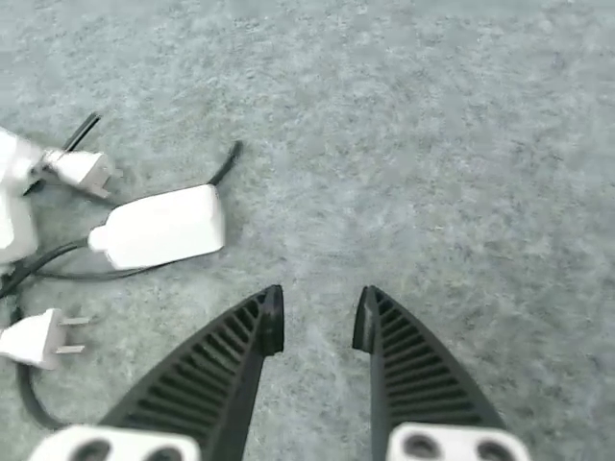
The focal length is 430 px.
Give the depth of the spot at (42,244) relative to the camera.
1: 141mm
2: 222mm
2
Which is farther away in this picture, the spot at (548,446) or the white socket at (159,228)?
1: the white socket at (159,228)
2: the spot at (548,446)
1
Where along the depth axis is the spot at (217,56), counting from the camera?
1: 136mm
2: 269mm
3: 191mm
2
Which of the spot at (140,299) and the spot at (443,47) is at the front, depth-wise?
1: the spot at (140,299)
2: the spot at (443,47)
1
